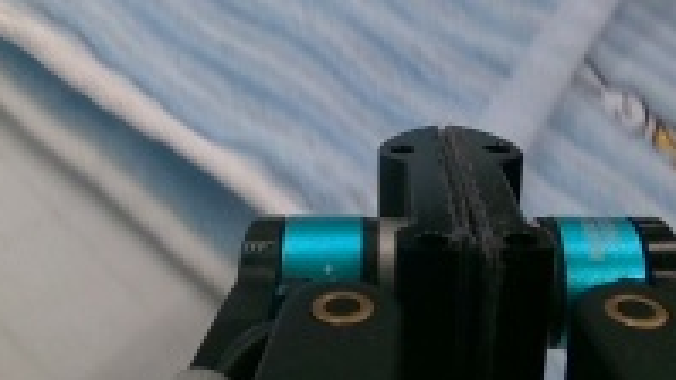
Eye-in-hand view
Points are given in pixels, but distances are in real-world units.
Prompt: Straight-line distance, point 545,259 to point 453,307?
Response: Around 1.1 centimeters.

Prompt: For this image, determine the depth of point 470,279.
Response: Roughly 8.0 centimeters.

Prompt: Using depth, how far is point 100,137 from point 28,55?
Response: About 2.4 centimeters apart.

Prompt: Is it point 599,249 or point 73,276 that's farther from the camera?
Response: Point 73,276 is more distant.

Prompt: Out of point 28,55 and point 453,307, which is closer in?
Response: Point 453,307 is closer to the camera.

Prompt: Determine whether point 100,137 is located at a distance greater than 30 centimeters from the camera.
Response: no

